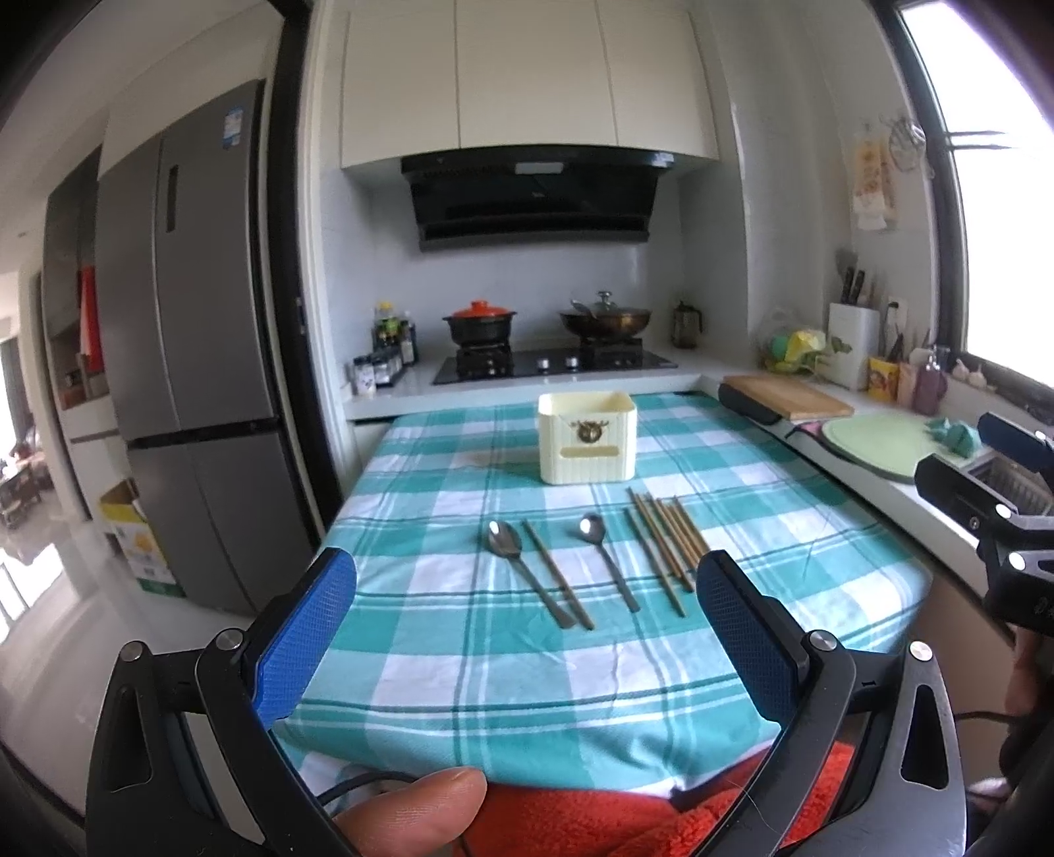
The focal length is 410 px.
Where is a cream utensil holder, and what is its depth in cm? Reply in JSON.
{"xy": [587, 432], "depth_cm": 64.3}
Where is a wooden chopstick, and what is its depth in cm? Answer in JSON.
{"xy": [558, 575], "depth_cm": 46.5}
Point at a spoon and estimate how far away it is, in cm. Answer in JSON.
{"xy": [502, 540], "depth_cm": 51.7}
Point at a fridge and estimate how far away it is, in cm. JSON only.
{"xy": [192, 376], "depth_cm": 91.6}
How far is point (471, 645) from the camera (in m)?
0.371
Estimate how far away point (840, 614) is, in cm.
32.1
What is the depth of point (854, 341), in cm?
86.4
